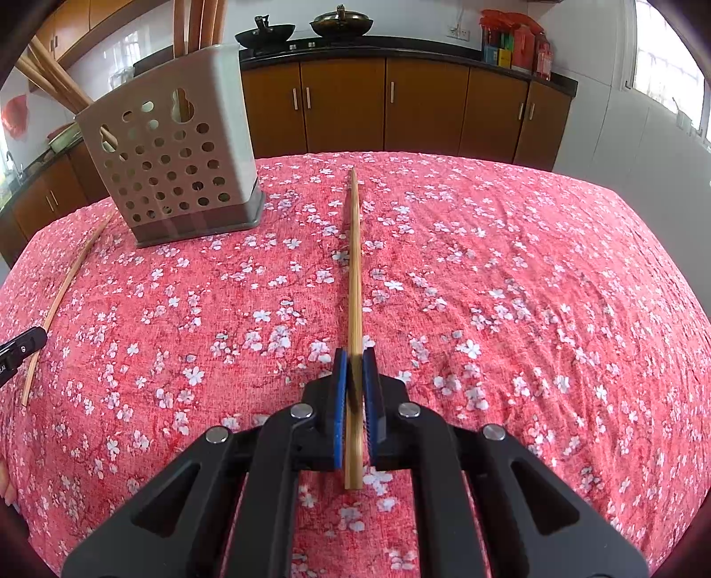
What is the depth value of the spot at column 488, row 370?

about 0.125 m

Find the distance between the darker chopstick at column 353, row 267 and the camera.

about 0.167 m

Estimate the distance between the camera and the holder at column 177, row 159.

about 0.147 m

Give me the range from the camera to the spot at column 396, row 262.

about 0.177 m

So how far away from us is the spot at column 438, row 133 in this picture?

about 1.198 m

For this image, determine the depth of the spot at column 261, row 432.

about 0.067 m

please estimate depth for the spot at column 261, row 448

about 0.061 m

